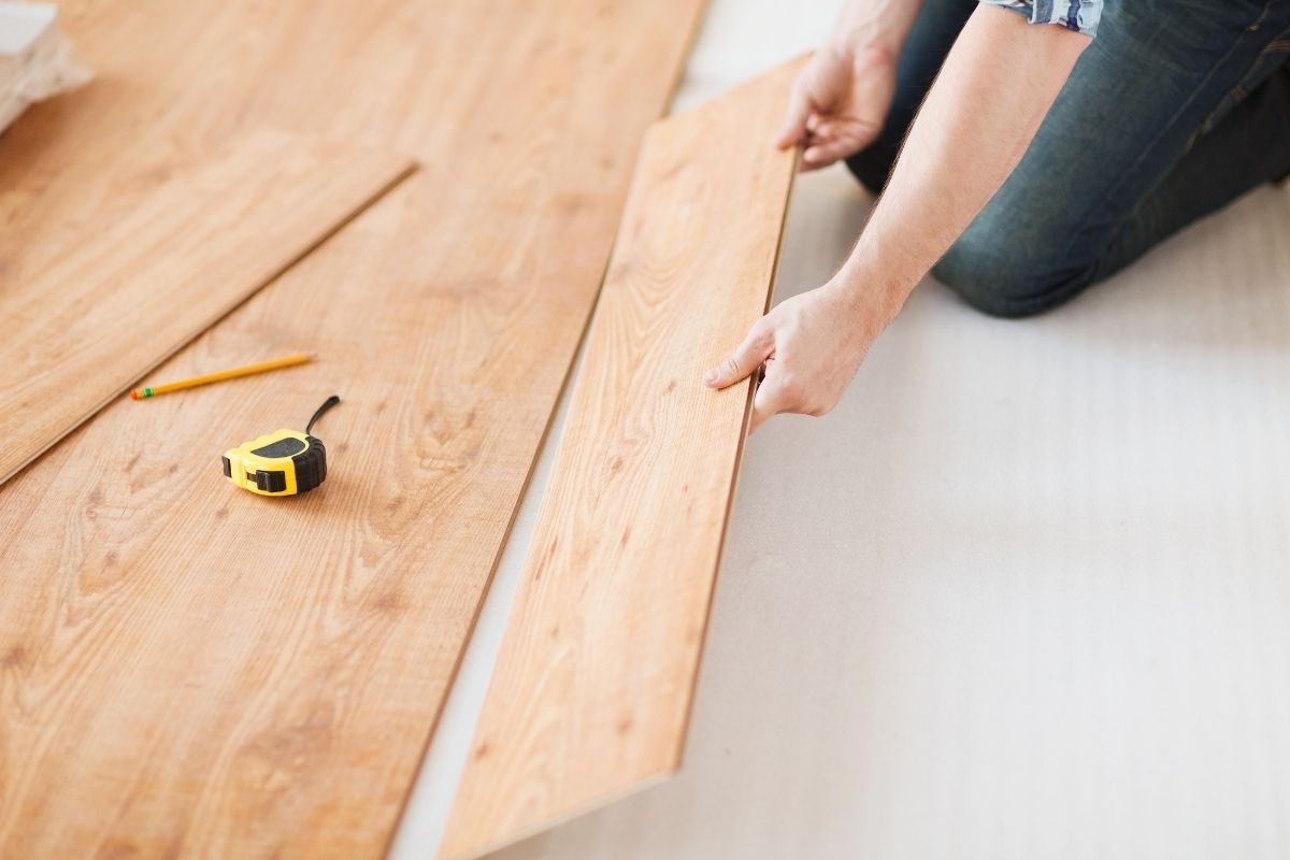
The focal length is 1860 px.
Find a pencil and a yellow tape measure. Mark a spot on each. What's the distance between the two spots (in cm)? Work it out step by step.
Pencil: at (220, 375), depth: about 159.0 cm
Yellow tape measure: at (280, 460), depth: about 145.2 cm
Gap across the image: about 10.5 cm
Depth gap = 159.0 - 145.2 = 13.8 cm
Straight-line distance = sqrt(gap across the image^2 + depth gap^2) = sqrt(10.5^2 + 13.8^2) = 17.3 cm
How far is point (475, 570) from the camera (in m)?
1.433
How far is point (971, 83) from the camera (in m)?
1.396
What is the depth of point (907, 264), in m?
1.447
